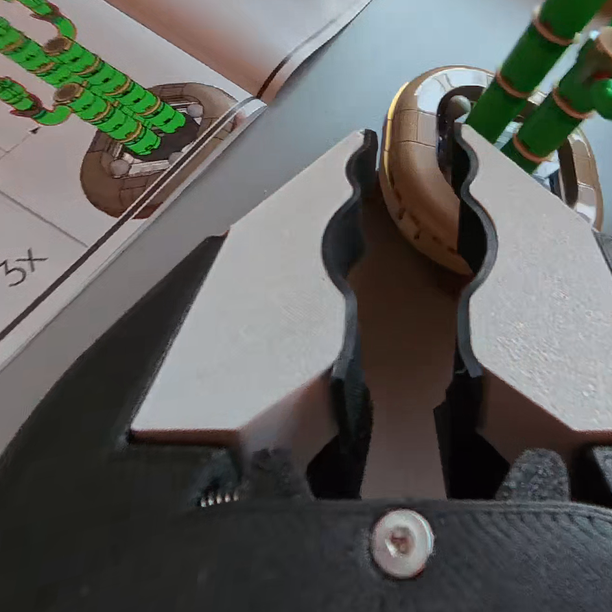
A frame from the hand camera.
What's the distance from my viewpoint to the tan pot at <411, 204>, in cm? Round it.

Estimated at 18 centimeters.

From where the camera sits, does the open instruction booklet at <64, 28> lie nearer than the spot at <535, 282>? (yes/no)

No.

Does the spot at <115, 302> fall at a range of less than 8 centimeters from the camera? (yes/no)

No.

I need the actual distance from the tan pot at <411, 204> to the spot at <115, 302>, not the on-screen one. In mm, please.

My estimate is 110 millimeters.

